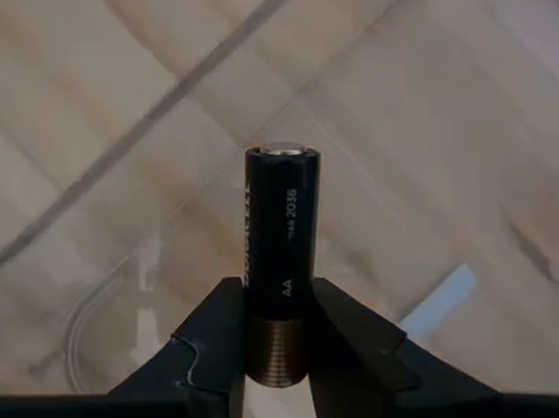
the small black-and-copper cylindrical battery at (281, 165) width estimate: 13 millimetres
